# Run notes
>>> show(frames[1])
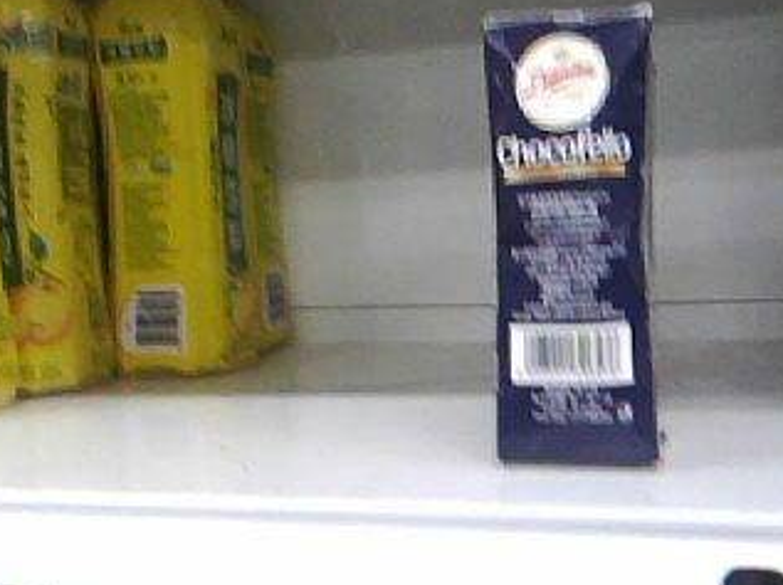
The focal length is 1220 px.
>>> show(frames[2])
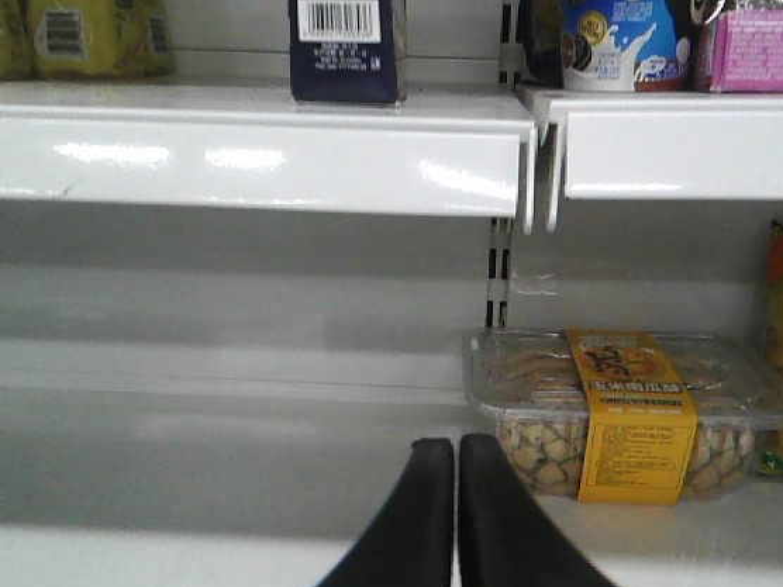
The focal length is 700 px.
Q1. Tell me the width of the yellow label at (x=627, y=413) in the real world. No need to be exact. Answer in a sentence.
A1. The width across the yellow label at (x=627, y=413) works out to 3 inches.

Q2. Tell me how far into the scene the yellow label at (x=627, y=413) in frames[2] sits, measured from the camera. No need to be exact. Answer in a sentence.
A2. The camera is separated from the yellow label at (x=627, y=413) in frames[2] by 19 inches.

